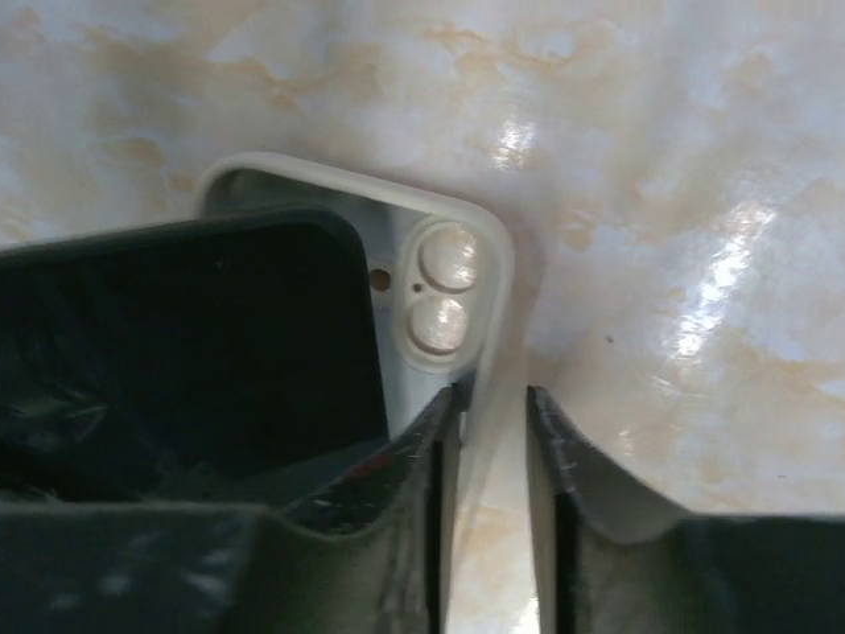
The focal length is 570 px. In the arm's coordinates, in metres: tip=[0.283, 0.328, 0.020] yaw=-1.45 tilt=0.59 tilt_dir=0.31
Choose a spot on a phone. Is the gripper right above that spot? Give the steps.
Phone: at (164, 357)
Going straight down, the gripper lands at: (496, 392)
Gap right in the image ≈ -0.064 m
Gap up in the image ≈ 0.021 m
Image right, in the arm's axes = (cos(yaw), sin(yaw)) = (cos(-1.45), sin(-1.45)) = (0.121, -0.993)
Image up, in the arm's axes = (-sin(yaw), cos(yaw)) = (0.993, 0.121)
Move = gap right · image right + gap up · image up = -0.064 · (0.121, -0.993) + 0.021 · (0.993, 0.121) = (0.013, 0.066) m
Target = tip + move = (0.283, 0.328) + (0.013, 0.066) = (0.296, 0.394) m
Length of the move = √(0.013² + 0.066²) = 0.067 m
Lined up (within 0.02 m)? 0.067 ≥ 0.02, so no
